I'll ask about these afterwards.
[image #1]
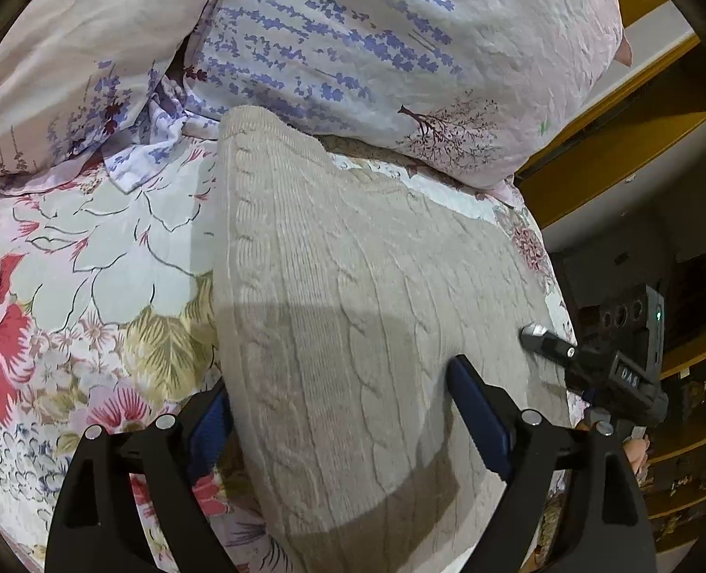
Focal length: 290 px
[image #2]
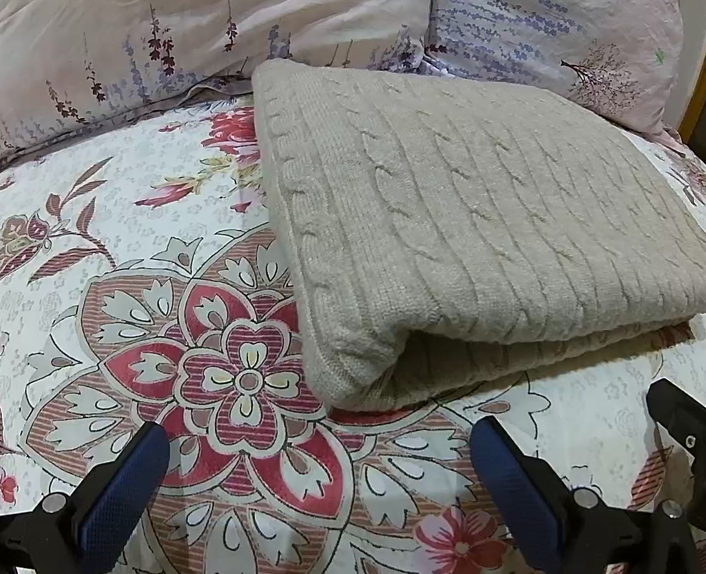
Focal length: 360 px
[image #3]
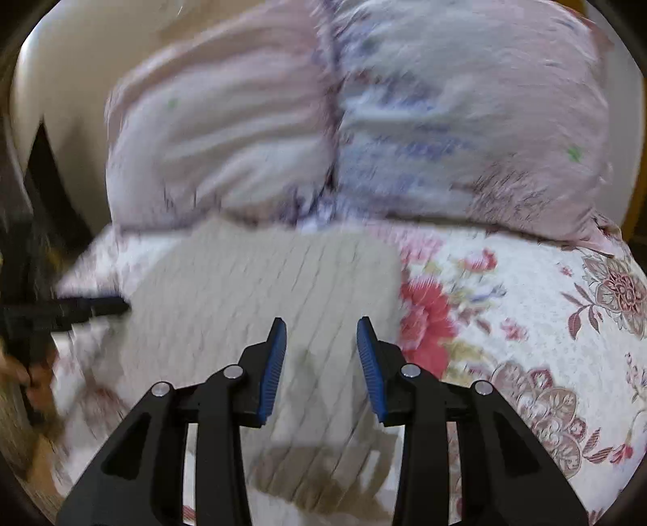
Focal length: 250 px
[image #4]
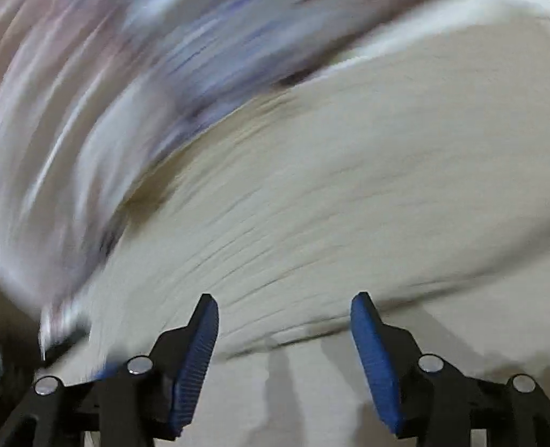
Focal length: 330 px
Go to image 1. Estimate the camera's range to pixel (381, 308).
About 4.5 in.
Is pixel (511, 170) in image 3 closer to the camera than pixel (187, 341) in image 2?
No.
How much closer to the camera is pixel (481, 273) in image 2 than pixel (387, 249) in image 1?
1.8 in.
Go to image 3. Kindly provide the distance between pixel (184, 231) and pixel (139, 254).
About 4.0 in.
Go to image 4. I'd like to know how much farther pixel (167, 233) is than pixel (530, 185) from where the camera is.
About 7.2 in.
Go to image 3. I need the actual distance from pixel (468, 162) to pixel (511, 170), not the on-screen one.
About 2.1 in.
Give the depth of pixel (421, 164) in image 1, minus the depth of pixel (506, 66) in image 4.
5.9 in.
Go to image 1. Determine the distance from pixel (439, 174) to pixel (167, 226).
About 10.9 in.
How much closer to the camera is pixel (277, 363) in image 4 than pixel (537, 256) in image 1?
9.8 in.
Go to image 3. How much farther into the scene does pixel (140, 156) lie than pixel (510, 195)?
About 2.6 in.
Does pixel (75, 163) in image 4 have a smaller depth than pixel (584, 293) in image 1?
Yes.
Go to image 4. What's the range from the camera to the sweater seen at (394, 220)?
About 5.6 in.
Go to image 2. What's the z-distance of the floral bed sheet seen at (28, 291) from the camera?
About 5.3 in.
